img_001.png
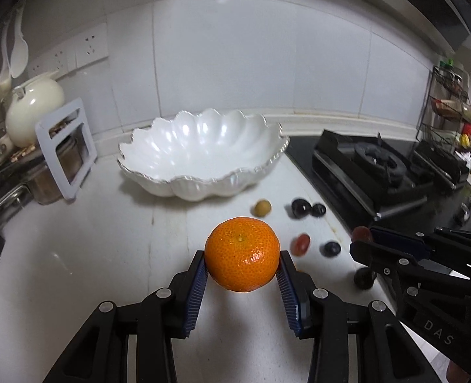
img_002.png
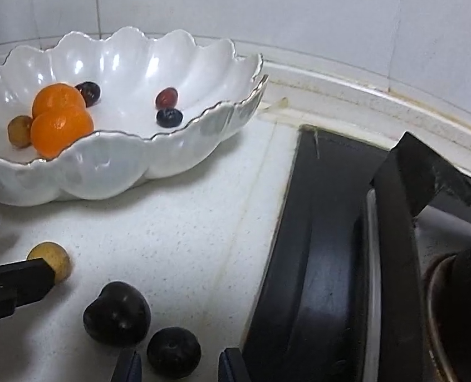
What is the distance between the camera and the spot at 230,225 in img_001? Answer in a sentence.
The depth is 11.2 cm.
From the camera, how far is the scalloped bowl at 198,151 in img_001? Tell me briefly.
Estimated at 40.2 cm.
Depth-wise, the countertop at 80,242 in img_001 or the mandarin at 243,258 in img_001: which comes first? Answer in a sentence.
Pretty sure it's the mandarin.
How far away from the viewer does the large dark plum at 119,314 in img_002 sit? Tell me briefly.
12.5 cm, roughly.
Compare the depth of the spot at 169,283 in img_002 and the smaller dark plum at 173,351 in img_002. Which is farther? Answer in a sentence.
The spot at 169,283 in img_002 is the more distant one.
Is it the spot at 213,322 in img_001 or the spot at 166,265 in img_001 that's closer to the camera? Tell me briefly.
the spot at 213,322 in img_001
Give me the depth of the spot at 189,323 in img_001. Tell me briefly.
Depth: 6.7 cm.
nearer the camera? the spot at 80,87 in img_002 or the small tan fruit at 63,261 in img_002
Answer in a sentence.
The small tan fruit at 63,261 in img_002 is the nearer one.
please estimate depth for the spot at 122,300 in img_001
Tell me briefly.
Roughly 16.9 cm.
